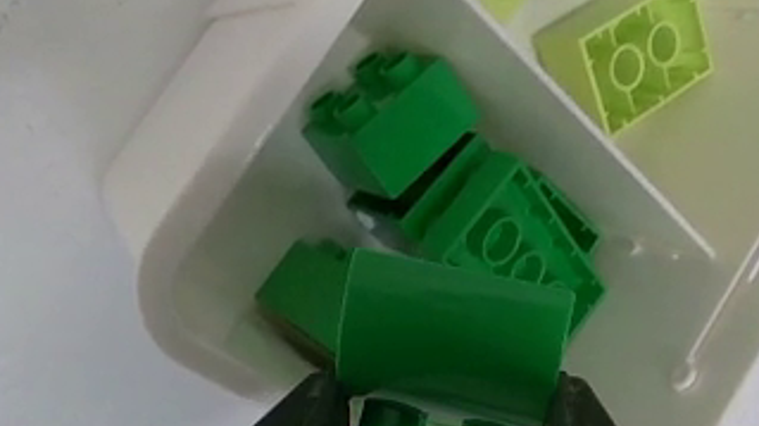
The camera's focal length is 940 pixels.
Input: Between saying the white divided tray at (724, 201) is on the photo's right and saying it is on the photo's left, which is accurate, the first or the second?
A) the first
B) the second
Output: A
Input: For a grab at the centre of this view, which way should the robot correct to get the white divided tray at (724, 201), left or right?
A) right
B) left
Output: A
